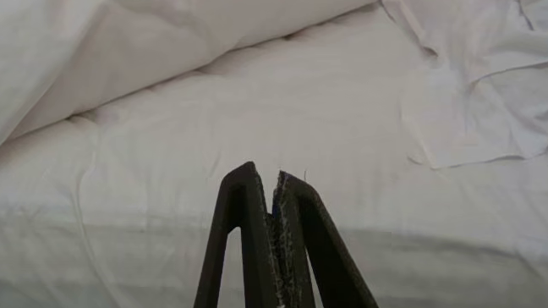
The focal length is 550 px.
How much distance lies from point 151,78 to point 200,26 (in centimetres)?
8.2

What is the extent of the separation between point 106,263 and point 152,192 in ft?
0.231

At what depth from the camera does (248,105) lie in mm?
574

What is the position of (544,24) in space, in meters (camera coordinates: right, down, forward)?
(0.243, -0.116, 0.531)

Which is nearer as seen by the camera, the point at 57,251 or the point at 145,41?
the point at 57,251

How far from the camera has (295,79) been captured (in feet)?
2.124

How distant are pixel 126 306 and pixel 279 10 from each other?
44.6 centimetres

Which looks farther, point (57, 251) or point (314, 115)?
point (314, 115)

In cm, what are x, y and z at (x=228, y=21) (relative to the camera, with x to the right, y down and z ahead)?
(-5.6, -15.3, 65.6)

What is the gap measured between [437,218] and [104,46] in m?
0.339

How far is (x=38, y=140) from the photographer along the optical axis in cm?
48.7

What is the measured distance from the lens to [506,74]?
53.0 cm

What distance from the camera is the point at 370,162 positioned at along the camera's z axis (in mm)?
484

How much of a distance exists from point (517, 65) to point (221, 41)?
1.044ft

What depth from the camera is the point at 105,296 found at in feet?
1.445

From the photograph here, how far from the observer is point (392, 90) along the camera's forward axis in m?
0.602

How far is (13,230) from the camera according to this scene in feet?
1.433

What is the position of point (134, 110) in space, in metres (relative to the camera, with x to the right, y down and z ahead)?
(-0.143, -0.044, 0.554)

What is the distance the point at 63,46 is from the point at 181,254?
0.698 ft

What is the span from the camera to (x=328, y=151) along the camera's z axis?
1.625 ft
